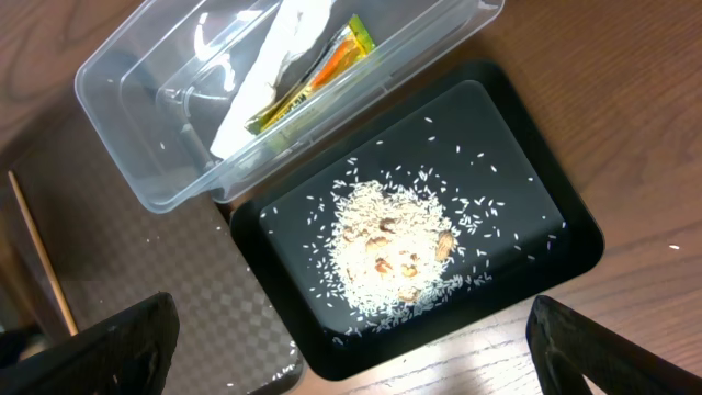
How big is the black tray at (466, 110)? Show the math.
Actual span ≈ 28.3 cm
Edge pixels: (280, 314), (550, 152)
Apparent span = √((550 - 280)² + (314 - 152)²) = 315 px
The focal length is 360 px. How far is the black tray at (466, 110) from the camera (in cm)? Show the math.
Depth = focal length × actual span / apparent span = 360 × 28.3 / 315 = 32.3 cm
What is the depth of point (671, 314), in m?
0.288
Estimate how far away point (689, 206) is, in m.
0.275
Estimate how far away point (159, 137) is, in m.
0.326
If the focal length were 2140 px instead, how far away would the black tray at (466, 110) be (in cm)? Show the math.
Depth = focal length × actual span / apparent span = 2140 × 28.3 / 315 = 192.3 cm
